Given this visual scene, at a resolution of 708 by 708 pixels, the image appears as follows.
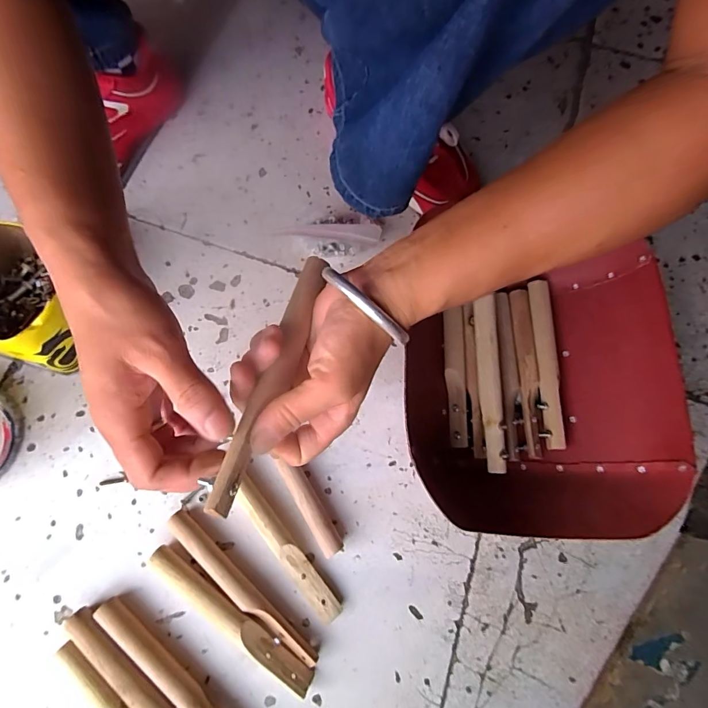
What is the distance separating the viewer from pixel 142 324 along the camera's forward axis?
0.208 m

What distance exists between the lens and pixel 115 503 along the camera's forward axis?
0.396 meters

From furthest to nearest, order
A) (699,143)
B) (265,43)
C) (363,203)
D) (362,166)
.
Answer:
(265,43) > (363,203) > (362,166) > (699,143)

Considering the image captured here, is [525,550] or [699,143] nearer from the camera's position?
[699,143]

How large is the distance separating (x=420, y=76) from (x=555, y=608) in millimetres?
449

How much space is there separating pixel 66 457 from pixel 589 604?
52.0 centimetres

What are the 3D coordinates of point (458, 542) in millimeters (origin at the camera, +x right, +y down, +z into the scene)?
(101, 181, 401)

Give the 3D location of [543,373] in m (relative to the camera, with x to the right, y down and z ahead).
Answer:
(0.193, 0.020, 0.424)

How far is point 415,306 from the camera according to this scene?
0.768ft

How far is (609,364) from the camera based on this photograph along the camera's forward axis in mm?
413

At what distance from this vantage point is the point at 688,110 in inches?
7.67

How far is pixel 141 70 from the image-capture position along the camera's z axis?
0.459 m

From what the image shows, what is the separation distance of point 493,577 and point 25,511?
17.53 inches

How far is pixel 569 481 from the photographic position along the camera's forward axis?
396 millimetres

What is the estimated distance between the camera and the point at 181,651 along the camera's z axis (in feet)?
1.192

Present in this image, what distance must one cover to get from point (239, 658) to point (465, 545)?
0.227 meters

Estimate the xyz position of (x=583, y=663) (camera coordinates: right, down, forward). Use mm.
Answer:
(208, 281, 378)

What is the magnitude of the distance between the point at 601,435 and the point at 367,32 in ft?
1.288

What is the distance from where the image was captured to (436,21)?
0.715 feet

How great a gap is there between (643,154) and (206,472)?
11.02 inches

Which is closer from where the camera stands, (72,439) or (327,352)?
(327,352)

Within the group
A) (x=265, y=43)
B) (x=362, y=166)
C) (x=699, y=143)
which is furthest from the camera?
(x=265, y=43)
